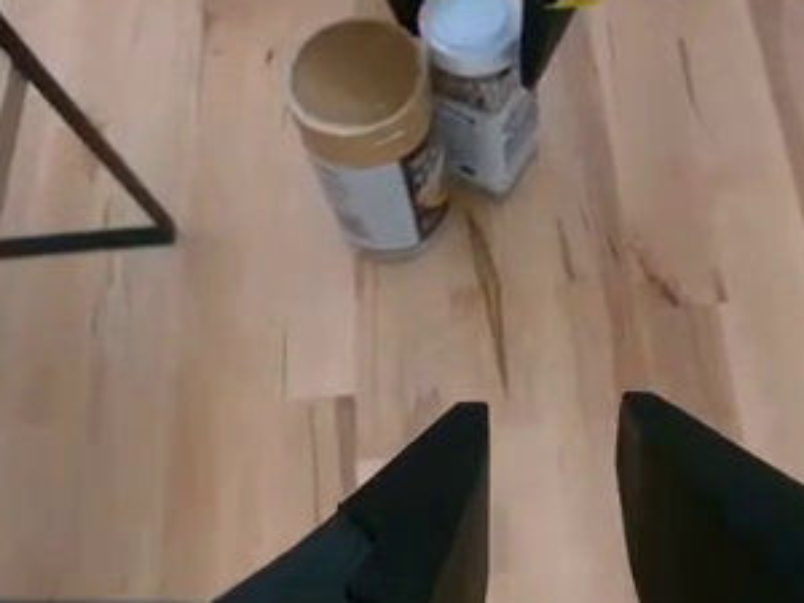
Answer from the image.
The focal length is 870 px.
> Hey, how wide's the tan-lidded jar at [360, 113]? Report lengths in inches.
2.0 in
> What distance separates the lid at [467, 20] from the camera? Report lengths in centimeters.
35.6 cm
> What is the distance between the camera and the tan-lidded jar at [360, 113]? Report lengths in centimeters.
33.9 cm
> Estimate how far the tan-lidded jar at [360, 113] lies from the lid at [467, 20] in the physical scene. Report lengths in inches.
2.4 in
